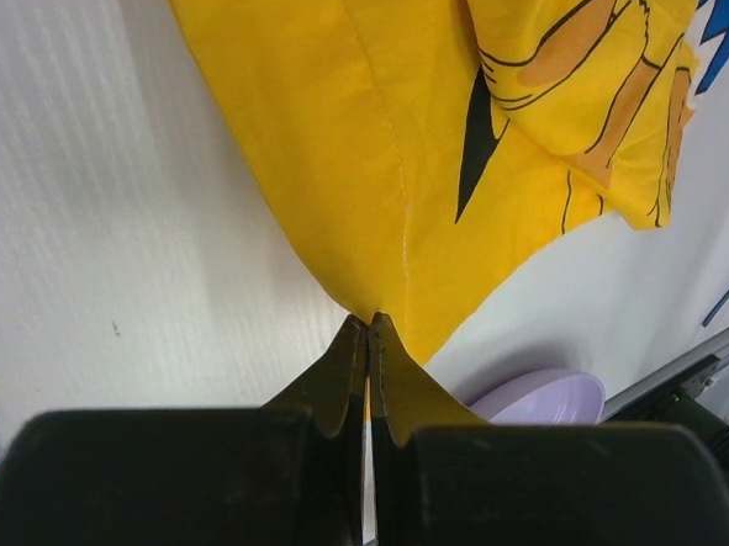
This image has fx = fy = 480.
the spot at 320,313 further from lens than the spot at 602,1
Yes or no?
yes

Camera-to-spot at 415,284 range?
around 22.3cm

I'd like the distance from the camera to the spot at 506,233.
around 24.2cm

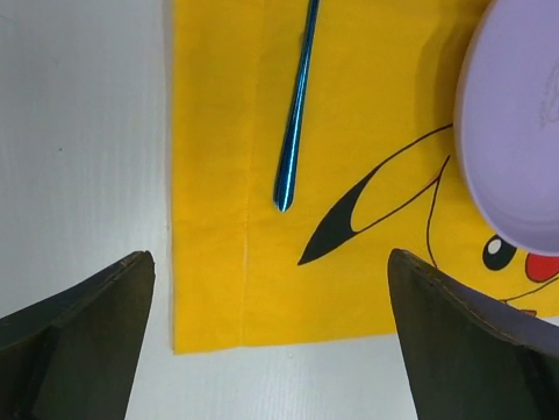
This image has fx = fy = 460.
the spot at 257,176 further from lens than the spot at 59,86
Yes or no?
yes

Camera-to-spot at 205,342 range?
around 27.0cm

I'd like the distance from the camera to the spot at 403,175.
around 27.1cm

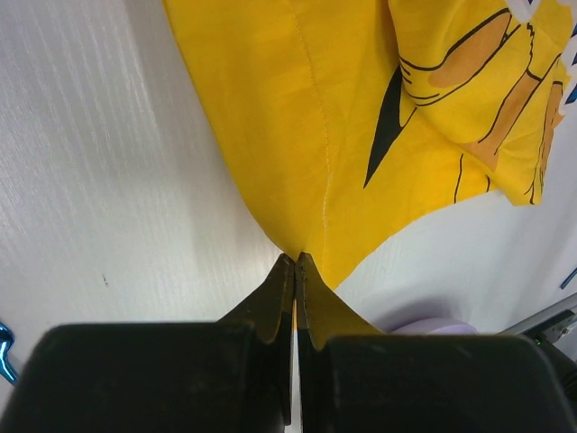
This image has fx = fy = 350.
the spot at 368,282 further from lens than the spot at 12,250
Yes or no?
yes

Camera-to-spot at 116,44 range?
around 12.0cm

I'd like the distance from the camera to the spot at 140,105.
around 13.3cm

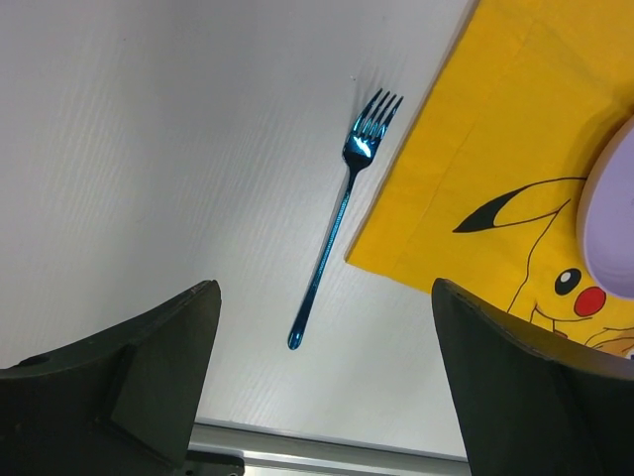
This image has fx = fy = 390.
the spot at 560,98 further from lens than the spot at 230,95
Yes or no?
yes

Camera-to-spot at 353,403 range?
around 37.0cm

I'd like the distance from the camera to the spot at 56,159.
around 23.3cm

